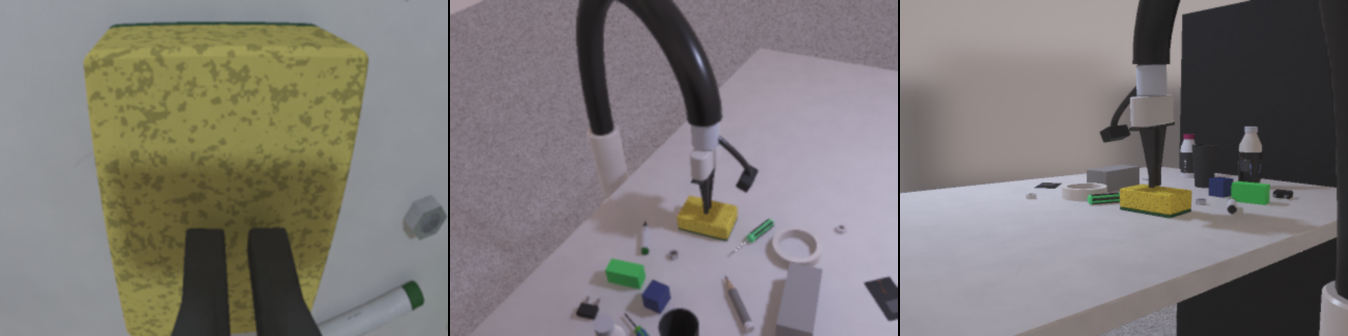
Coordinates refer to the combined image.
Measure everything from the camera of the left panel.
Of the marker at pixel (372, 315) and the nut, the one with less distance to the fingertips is the nut.
